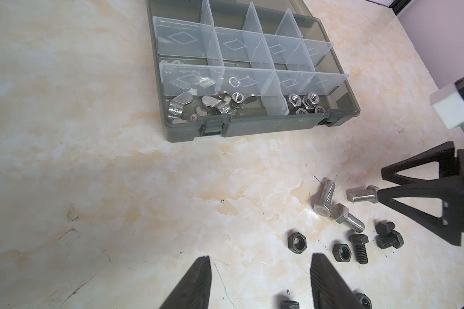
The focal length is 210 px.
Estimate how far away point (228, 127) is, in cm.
25.3
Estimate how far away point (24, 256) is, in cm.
17.6
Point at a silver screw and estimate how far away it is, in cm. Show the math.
Position in the image: (321, 206)
Edges: (321, 215), (326, 181)
Size in pixels = √((326 − 321)² + (215 − 181)²) = 34 px
Real size ≈ 4.9 cm
Depth = focal length × real size / size in pixels = 210 × 4.9 / 34 = 30.3 cm
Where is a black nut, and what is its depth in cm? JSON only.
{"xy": [296, 240], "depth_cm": 26.9}
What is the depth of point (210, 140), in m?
0.277
